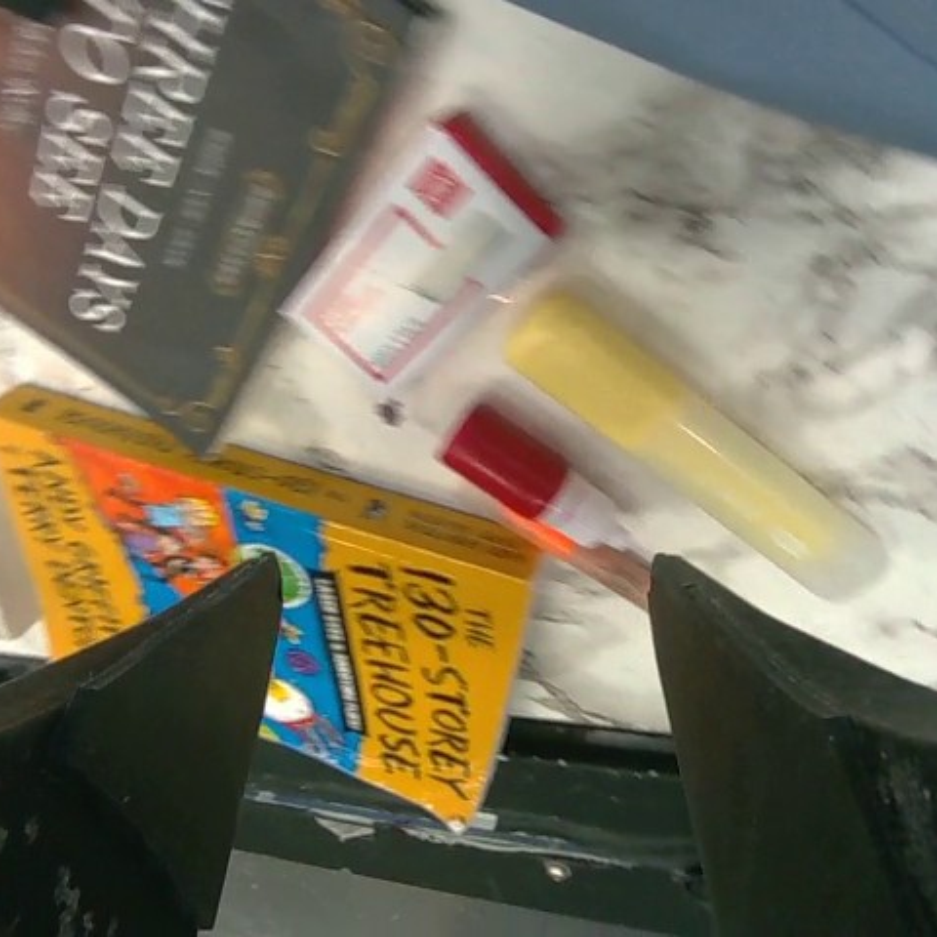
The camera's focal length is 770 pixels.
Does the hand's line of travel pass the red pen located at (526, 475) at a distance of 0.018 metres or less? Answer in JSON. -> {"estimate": false}
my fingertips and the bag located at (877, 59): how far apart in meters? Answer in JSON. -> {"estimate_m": 0.13}
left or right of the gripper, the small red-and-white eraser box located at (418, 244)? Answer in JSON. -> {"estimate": "left"}
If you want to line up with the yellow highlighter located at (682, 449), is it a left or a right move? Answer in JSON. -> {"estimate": "right"}
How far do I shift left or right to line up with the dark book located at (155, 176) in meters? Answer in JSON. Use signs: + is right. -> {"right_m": -0.08}
